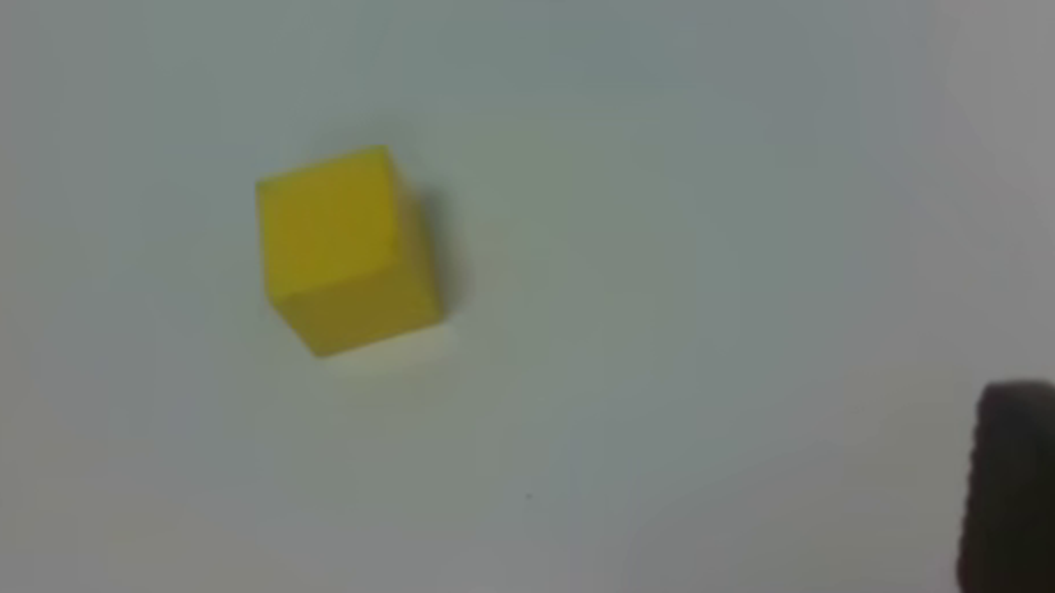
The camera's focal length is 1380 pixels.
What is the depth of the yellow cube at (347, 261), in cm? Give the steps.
Actual span ≈ 5.8 cm
Edges: (319, 161), (371, 342)
Span in the image = √((371 − 319)² + (342 − 161)²) = 188 px
Depth = focal length × actual span / span in the image = 1380 × 5.8 / 188 = 42.6 cm
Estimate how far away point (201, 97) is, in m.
0.50
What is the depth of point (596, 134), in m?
0.45
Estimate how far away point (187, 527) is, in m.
0.40
